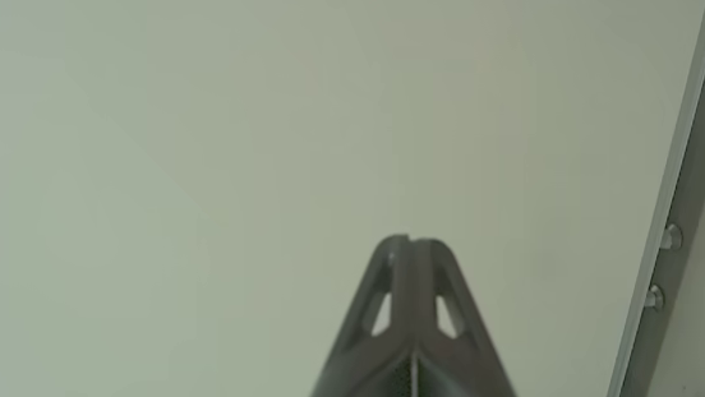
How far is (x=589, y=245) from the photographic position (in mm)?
808

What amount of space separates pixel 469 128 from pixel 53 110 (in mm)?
446

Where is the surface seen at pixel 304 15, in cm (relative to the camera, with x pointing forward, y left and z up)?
(67.8, 4.8, 18.6)

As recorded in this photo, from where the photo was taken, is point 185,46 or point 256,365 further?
point 256,365

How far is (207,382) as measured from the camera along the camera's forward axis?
0.872 meters

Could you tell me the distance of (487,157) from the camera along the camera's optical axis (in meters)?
0.749

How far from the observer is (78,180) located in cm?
73.1

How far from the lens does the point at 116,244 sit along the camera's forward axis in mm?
768

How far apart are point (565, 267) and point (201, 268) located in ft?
1.527

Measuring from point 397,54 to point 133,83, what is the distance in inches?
10.97

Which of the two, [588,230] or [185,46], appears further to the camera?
[588,230]

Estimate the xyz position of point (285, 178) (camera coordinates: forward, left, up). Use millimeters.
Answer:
(753, 77, 23)

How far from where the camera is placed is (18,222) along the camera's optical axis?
74.5 centimetres

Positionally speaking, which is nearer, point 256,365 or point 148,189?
point 148,189

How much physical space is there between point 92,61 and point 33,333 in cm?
36.1

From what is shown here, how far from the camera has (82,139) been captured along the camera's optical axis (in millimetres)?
712

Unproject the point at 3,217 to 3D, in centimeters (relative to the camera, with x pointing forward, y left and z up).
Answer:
(74.1, 39.1, -2.2)

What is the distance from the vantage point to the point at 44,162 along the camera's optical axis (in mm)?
718

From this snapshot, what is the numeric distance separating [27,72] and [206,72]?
0.175 meters

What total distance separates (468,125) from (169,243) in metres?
0.377

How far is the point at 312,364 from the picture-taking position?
86.7cm
